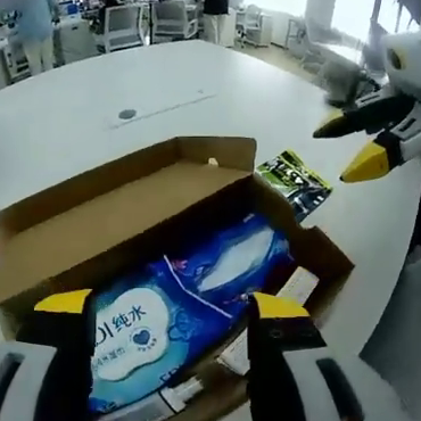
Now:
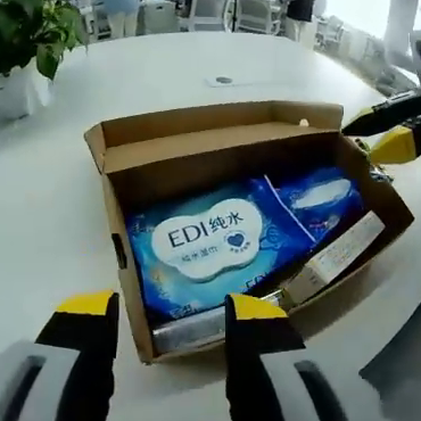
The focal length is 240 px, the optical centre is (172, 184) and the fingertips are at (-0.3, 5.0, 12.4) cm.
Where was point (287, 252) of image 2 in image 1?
[199, 340]
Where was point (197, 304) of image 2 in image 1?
[120, 400]
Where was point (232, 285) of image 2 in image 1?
[147, 380]
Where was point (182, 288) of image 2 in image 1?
[102, 388]
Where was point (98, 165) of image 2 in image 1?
out of view
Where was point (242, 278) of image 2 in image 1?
[156, 373]
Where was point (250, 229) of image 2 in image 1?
[156, 323]
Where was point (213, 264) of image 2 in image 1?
[124, 364]
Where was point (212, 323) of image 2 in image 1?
[139, 414]
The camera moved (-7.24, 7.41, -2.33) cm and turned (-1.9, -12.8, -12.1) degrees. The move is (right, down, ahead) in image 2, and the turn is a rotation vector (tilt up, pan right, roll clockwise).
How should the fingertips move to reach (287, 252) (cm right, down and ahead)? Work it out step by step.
In image 1: (199, 340)
Lens distortion: too large to triangulate
Depth by eye ~ 20.2 cm
Right of the camera ~ 10.8 cm
Down from the camera ~ 6.4 cm
From the fingertips = (right, down, depth) - fingertips = (10.8, 6.4, 20.2) - (-0.3, 5.0, 12.4) = (11.1, 1.4, 7.8) cm
Would the fingertips close on that exact spot? no
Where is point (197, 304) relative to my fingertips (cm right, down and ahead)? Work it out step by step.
In image 1: (120, 400)
Lens distortion: too large to triangulate
Depth by eye ~ 18.5 cm
Right of the camera ~ 2.1 cm
Down from the camera ~ 10.2 cm
From the fingertips = (right, down, depth) - fingertips = (2.1, 10.2, 18.5) - (-0.3, 5.0, 12.4) = (2.4, 5.2, 6.1) cm
Would the fingertips close on that exact spot? no
